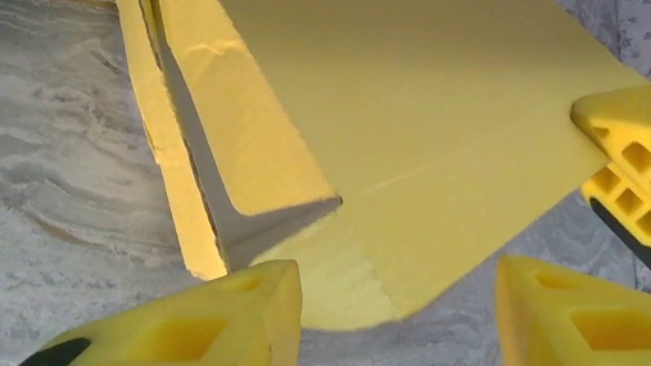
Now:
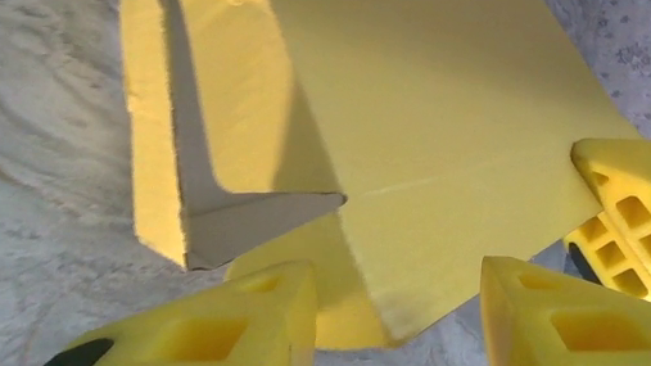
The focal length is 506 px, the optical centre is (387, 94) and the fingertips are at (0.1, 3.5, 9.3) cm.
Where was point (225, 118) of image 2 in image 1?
[231, 153]
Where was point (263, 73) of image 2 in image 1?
[253, 107]
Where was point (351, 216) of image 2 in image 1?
[348, 214]
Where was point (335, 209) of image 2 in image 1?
[335, 211]
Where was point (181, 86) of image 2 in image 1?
[192, 133]
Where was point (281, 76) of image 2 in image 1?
[268, 106]
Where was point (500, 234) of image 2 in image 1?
[504, 202]
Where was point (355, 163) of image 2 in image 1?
[347, 168]
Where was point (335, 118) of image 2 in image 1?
[322, 134]
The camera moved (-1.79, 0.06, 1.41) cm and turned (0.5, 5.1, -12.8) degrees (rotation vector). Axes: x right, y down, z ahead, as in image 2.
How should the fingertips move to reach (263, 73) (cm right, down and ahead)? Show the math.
In image 1: (253, 107)
Lens distortion: small
With the camera's turn undone = (253, 107) rotated by (-0.5, -5.1, 12.8) degrees = (204, 76)
Parallax in x = 204 - 263 = -59 px
Pixels from centre = 204 - 387 = -183 px
Depth = (focal length * move right - pixels from centre * move ahead) / parallax = (506 * (-1.79) - (-183) * 1.41) / (-59) = (-905.74 - (-258.03)) / (-59) = -647.71 / (-59) = 11.0 cm
Right of the camera = (x - centre x) * depth / focal length = (263 - 387) * 11.0 / 506 = -2.7 cm
Down from the camera = (y - centre y) * depth / focal length = (73 - 94) * 11.0 / 506 = -0.5 cm
From the fingertips = (right, down, depth) - fingertips = (-2.7, -0.5, 11.0) - (0.1, 3.5, 9.3) = (-2.8, -4.0, 1.7) cm
If I closed now, would that point be between the fingertips? no
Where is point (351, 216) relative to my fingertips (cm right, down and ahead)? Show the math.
In image 1: (348, 214)
Lens distortion: small
With the camera's turn undone = (348, 214) rotated by (-0.5, -5.1, 12.8) degrees = (276, 203)
Parallax in x = 276 - 351 = -75 px
Pixels from centre = 276 - 387 = -111 px
Depth = (focal length * move right - pixels from centre * move ahead) / parallax = (506 * (-1.79) - (-111) * 1.41) / (-75) = (-905.74 - (-156.51)) / (-75) = -749.23 / (-75) = 10.0 cm
Right of the camera = (x - centre x) * depth / focal length = (351 - 387) * 10.0 / 506 = -0.7 cm
Down from the camera = (y - centre y) * depth / focal length = (216 - 94) * 10.0 / 506 = 2.4 cm
From the fingertips = (right, down, depth) - fingertips = (-0.7, 2.4, 10.0) - (0.1, 3.5, 9.3) = (-0.8, -1.1, 0.7) cm
If I closed now, would that point be between the fingertips? maybe
